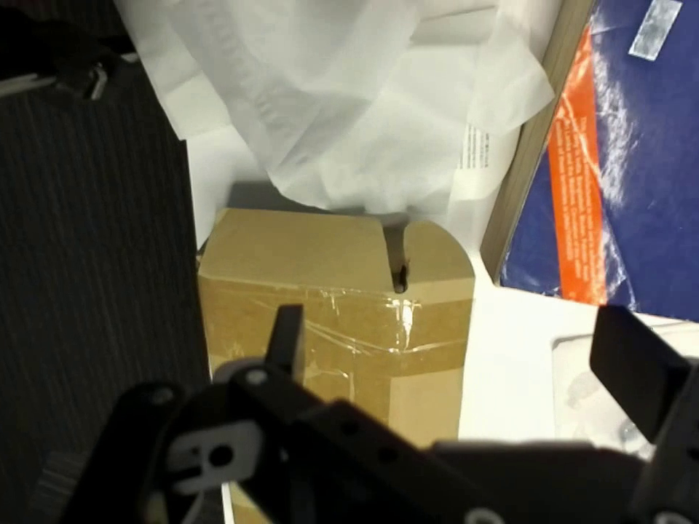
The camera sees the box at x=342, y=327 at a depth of 0.303 meters.
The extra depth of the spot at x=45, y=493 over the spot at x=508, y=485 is 1.630 meters.
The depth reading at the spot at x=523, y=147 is 0.301 meters.
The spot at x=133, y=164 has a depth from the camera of 1.196 meters.
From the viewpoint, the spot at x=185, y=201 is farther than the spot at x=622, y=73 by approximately 0.964 meters.
